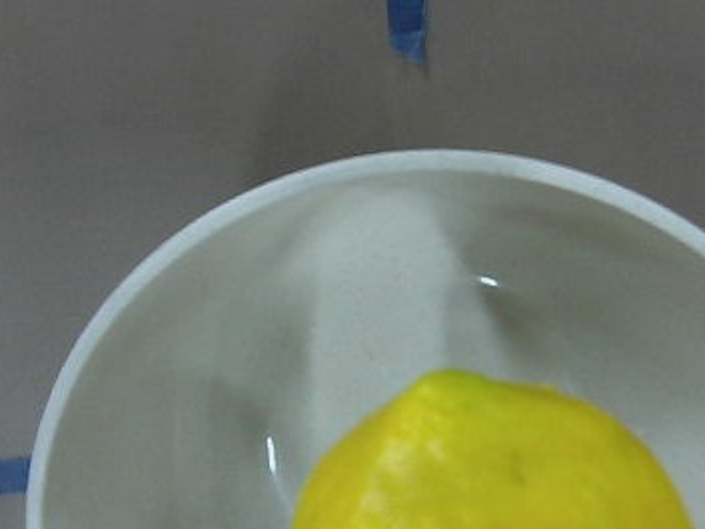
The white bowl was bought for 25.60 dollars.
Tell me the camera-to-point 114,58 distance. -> approx. 22.4 cm
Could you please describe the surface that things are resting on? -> A plain greyish-brown surface
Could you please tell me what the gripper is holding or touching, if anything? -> No gripper is visible
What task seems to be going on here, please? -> Possibly moving a lemon into or out of a bowl
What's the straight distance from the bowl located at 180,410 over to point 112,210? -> approx. 5.4 cm
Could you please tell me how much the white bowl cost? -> The white bowl cost 25.60 dollars.
